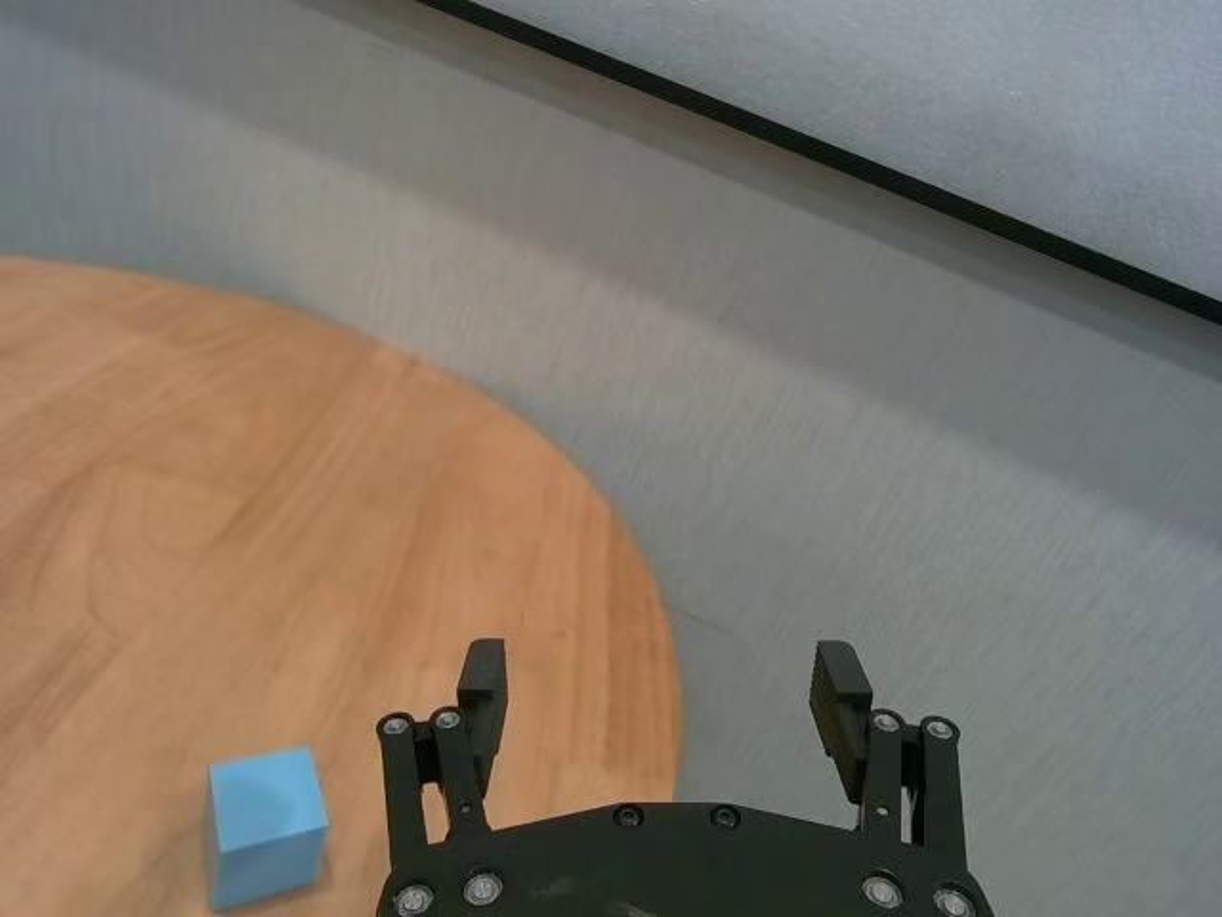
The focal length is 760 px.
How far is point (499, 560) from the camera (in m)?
0.41
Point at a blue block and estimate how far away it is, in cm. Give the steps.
Location: (266, 822)
Edge pixels: (207, 831), (327, 825)
Size in the image = sqrt((327 - 207)^2 + (831 - 825)^2) = 120 px
True size ≈ 3.3 cm
Distance = focal length * true size / size in the image = 760 * 3.3 / 120 = 20.9 cm
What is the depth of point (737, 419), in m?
0.55
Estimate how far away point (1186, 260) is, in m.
0.42
